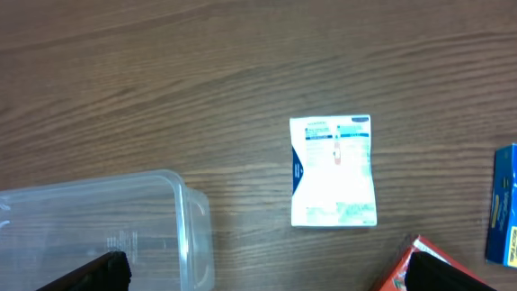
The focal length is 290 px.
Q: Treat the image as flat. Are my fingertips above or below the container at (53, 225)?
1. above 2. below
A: 2
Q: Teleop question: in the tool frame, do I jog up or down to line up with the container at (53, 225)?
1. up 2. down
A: 2
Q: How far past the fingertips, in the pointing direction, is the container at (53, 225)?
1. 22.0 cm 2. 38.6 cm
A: 1
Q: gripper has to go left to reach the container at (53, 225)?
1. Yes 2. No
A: 1
